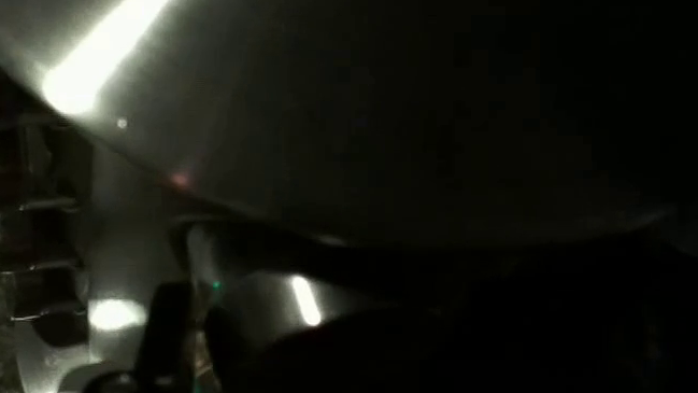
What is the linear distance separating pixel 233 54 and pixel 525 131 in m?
0.05

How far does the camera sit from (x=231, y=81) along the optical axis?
12.6cm

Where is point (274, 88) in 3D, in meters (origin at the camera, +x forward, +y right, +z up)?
(0.127, -0.012, 0.017)

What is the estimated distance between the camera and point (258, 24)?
0.416ft

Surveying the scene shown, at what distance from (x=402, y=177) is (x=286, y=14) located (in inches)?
1.27

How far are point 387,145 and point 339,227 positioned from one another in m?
0.02

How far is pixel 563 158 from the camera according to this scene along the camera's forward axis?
0.14 meters

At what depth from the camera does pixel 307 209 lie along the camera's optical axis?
0.12 m

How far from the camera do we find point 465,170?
0.443 ft

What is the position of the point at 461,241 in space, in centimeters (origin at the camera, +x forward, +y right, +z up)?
(12.6, 1.7, -0.7)

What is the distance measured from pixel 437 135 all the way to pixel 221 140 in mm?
36

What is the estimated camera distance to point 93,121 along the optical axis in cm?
11.5

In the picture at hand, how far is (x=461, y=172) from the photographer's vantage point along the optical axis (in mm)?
135

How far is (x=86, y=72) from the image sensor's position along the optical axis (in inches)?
4.85

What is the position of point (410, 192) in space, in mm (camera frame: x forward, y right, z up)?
(132, 10, 1)

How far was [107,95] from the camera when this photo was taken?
0.12 metres

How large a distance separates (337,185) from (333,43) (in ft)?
0.08
